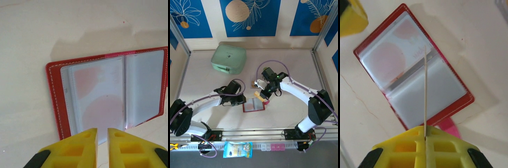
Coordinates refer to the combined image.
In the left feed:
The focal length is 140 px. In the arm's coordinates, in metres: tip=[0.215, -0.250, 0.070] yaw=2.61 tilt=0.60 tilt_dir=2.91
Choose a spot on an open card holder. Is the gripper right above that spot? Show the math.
Open card holder: at (107, 91)
Where the gripper would land: (75, 109)
Offset right in the image ≈ 0.036 m
Offset up in the image ≈ 0.011 m
Image right, in the arm's axes = (cos(yaw), sin(yaw)) = (cos(2.61), sin(2.61)) = (-0.862, 0.507)
Image up, in the arm's axes = (-sin(yaw), cos(yaw)) = (-0.507, -0.862)
Move = offset right × image right + offset up × image up = 0.036 × (-0.862, 0.507) + 0.011 × (-0.507, -0.862) = (-0.037, 0.009) m
New position = tip + move = (0.215, -0.250) + (-0.037, 0.009) = (0.178, -0.241) m
Distance to move = √((-0.037)² + 0.009²) = 0.038 m
Lined up (within 0.02 m)? 0.038 ≥ 0.02, so no
